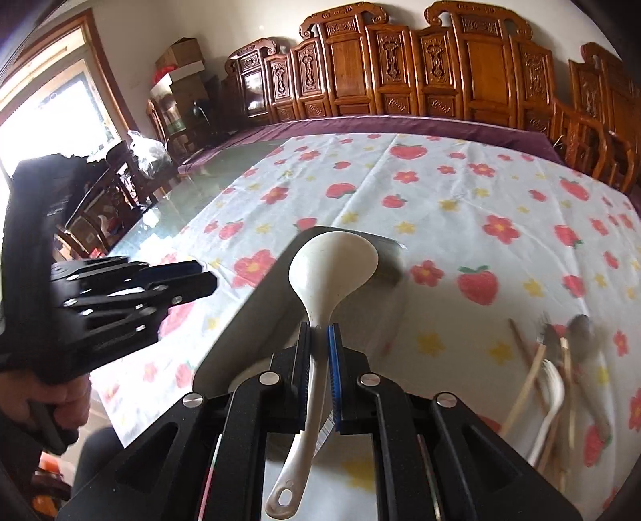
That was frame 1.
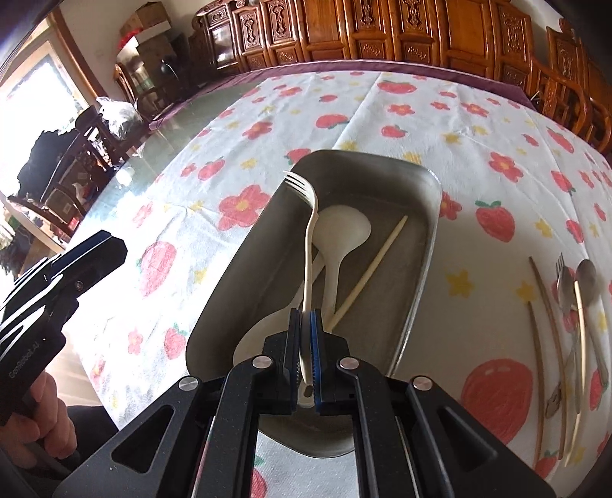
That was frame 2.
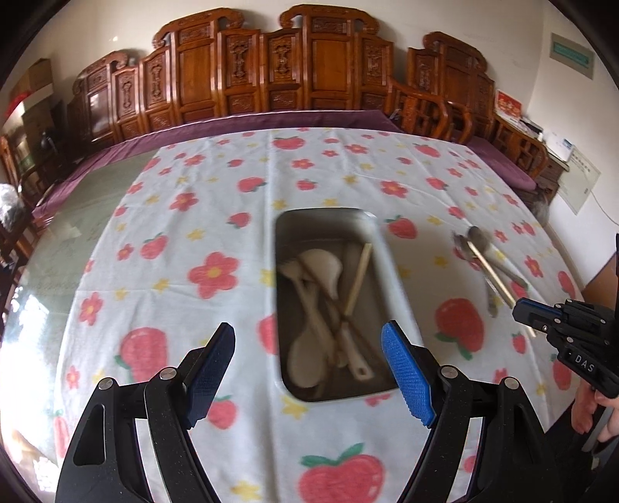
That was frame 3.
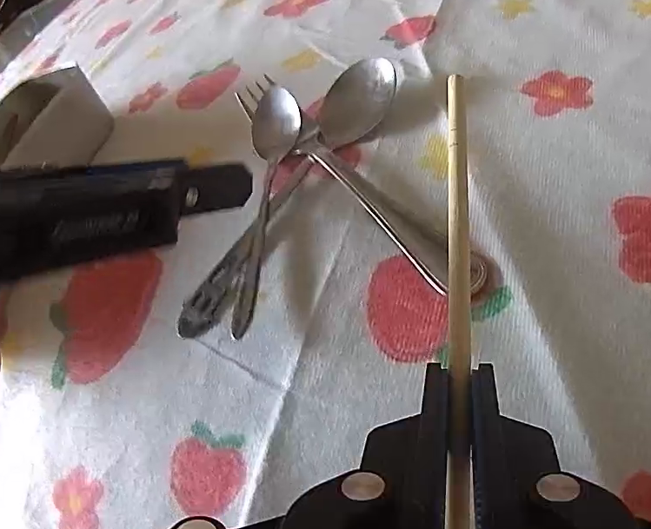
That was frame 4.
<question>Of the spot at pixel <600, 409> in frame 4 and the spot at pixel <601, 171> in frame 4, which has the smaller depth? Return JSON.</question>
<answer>{"estimate": "spot at pixel <600, 409> in frame 4"}</answer>
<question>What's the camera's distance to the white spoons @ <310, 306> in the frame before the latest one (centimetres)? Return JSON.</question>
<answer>{"estimate_cm": 24.7}</answer>
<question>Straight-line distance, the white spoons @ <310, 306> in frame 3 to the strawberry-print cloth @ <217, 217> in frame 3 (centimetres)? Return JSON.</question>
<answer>{"estimate_cm": 21.2}</answer>
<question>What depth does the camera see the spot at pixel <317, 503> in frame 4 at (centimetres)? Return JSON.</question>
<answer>{"estimate_cm": 7.8}</answer>
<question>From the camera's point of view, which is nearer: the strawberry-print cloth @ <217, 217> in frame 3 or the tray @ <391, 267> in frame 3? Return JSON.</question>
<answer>{"estimate": "tray"}</answer>
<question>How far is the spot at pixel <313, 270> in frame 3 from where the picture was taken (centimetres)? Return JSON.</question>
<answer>{"estimate_cm": 26.3}</answer>
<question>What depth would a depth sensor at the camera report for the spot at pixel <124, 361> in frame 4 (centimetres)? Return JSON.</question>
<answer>{"estimate_cm": 23.2}</answer>
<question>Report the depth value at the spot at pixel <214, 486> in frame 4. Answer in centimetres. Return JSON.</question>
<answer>{"estimate_cm": 18.0}</answer>
